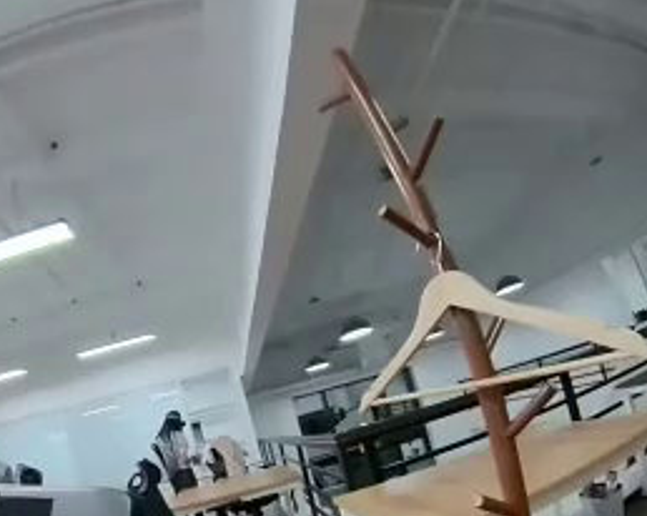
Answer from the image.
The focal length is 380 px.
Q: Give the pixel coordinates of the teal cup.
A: no teal cup in view
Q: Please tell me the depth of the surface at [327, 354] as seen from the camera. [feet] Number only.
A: 19.1
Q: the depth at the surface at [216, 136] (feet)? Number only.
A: 10.1
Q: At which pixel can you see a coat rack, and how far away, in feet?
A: [505, 459], 1.4 ft
